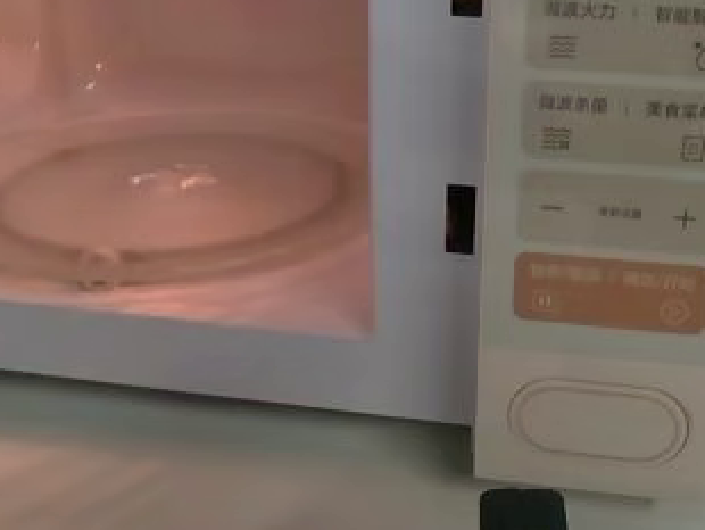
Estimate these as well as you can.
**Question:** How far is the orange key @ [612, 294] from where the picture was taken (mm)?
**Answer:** 265 millimetres

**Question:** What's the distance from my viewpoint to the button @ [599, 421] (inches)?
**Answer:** 11.2 inches

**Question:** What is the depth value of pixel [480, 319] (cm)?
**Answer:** 27.9 centimetres

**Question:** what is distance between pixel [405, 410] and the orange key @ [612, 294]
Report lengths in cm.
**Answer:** 9.3 centimetres

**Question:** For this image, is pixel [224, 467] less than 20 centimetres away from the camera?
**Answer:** No

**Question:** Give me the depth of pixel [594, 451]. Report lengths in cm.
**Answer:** 29.0 centimetres

